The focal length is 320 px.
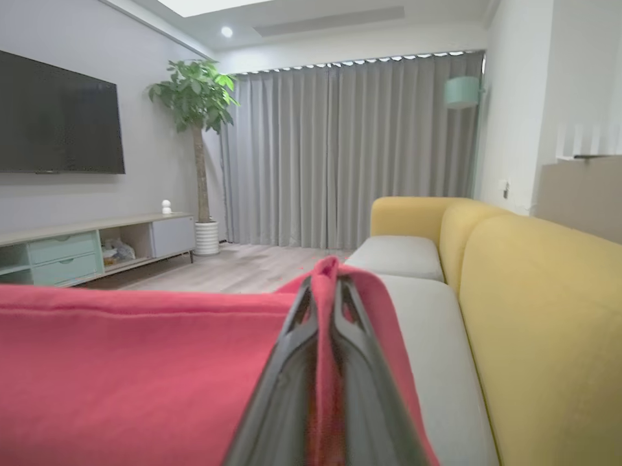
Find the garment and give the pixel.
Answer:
(103, 362)

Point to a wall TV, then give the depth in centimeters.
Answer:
(19, 110), 199.9 centimeters

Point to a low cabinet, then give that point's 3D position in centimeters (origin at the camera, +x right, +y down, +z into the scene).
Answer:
[52,253], at (-156.8, 12.5, 196.4)

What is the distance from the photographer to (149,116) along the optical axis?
3029 millimetres

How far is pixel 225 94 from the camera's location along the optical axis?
3.263m

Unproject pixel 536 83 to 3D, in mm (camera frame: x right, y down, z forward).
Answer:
(1063, -710, 1491)

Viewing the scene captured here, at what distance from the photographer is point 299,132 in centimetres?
369.4

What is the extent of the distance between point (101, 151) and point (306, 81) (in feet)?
7.039

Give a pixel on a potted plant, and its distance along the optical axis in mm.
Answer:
(198, 98), 3053 mm

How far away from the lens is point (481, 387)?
0.710m

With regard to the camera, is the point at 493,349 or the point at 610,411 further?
the point at 493,349

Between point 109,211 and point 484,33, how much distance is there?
3635mm

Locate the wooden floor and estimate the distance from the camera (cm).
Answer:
(220, 272), 280.4 cm

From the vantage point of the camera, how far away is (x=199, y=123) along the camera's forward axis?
330.9 cm

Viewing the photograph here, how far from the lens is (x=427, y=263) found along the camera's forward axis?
1.762m

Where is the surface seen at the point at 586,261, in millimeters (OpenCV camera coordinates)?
(480, 49, 525)

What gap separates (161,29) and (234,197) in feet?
5.877

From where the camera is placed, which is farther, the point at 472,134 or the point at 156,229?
the point at 472,134

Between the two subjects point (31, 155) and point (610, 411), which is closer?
point (610, 411)

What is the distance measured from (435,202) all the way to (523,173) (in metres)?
0.968

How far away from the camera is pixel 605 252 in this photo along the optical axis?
1.866 ft

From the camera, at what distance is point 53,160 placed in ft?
7.171
